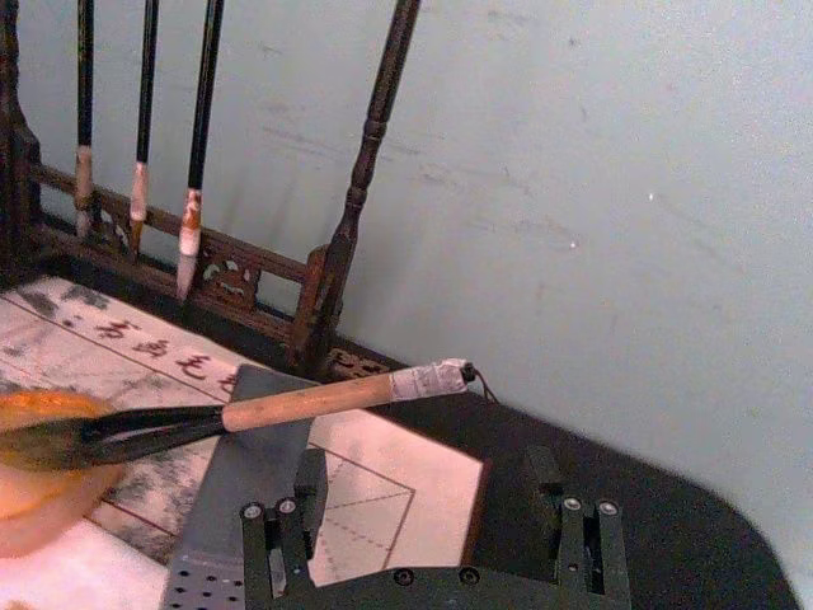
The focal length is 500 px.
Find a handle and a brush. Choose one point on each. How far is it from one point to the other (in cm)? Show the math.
Handle: pixel (441, 378), depth ≈ 21.3 cm
Brush: pixel (71, 444), depth ≈ 24.1 cm
Offset in the image plane ≈ 18.1 cm
Depth offset = 24.1 − 21.3 = 2.8 cm
Distance = √(offset in the image plane² + depth offset²) = √(18.1² + 2.8²) = 18.3 cm
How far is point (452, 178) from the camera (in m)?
0.396
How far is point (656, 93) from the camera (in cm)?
33.4
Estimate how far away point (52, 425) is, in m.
0.245
